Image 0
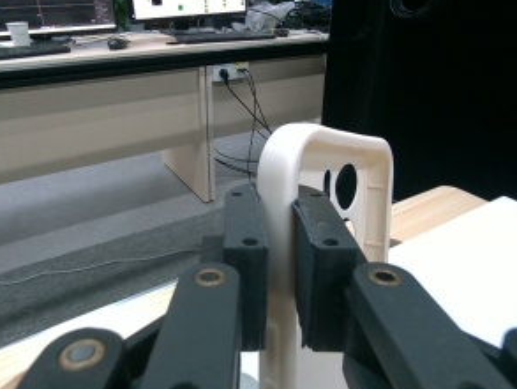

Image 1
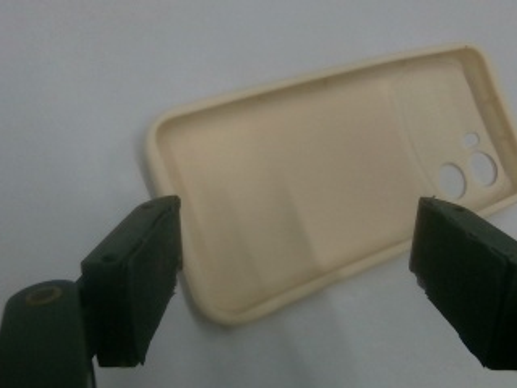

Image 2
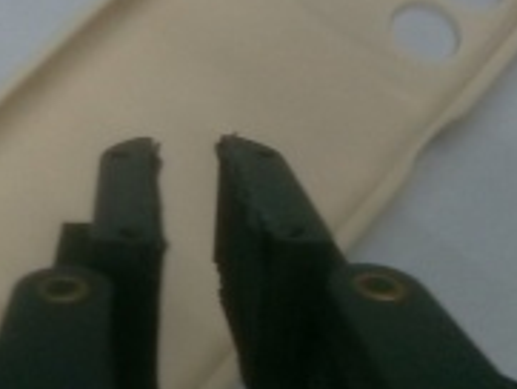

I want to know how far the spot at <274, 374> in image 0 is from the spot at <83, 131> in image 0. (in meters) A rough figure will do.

1.5 m

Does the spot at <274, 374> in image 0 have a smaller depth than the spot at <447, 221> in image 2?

yes

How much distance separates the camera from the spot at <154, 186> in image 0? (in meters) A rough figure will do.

2.0 m

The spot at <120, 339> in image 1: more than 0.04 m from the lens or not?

yes

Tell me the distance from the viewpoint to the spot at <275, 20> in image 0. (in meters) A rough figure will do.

1.8 m

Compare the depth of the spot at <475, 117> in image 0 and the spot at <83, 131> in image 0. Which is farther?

the spot at <83, 131> in image 0

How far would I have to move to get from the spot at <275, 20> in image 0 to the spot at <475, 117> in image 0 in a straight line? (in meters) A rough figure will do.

1.0 m

